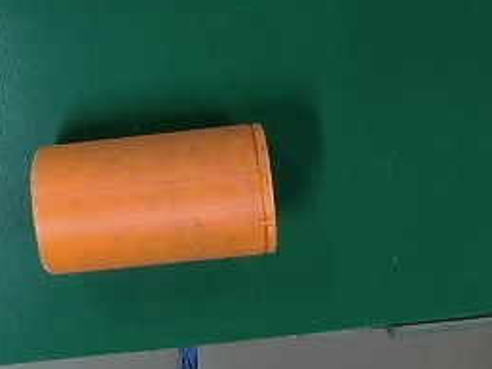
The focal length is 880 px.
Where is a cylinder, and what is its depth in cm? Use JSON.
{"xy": [166, 198], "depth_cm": 29.8}
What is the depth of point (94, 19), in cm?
32.2
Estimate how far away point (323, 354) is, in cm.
41.7
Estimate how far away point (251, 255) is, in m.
0.336
